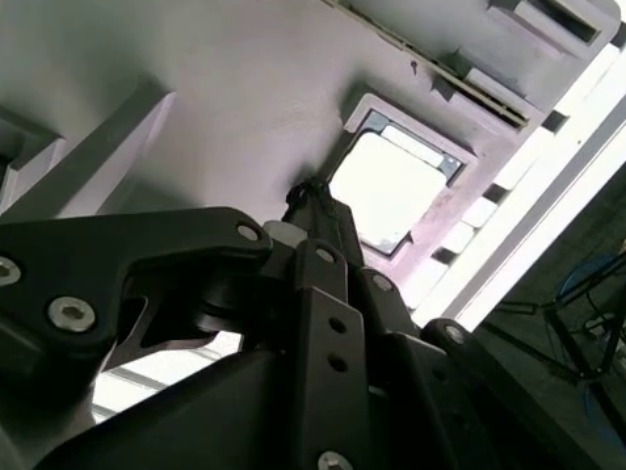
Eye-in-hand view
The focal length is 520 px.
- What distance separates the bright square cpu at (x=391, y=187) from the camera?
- Roughly 0.225 m.
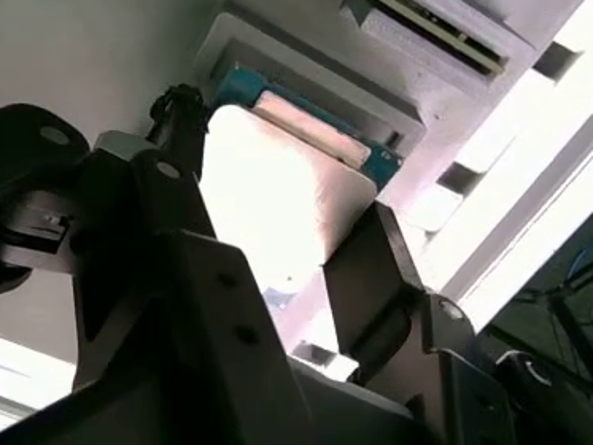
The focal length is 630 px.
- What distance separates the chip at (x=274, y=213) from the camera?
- Roughly 0.151 m.
